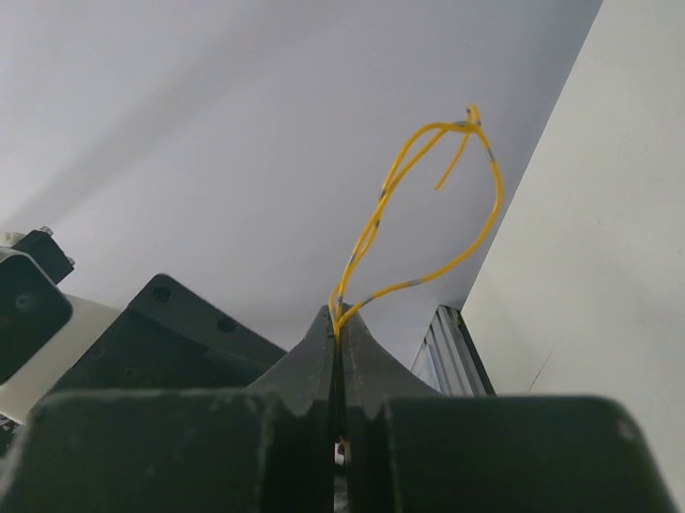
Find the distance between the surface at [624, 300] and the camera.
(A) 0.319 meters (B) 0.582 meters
(A) 0.319 meters
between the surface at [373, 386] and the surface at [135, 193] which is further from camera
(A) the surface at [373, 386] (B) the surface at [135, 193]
(B) the surface at [135, 193]
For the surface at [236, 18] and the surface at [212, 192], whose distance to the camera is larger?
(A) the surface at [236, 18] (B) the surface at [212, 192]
(B) the surface at [212, 192]
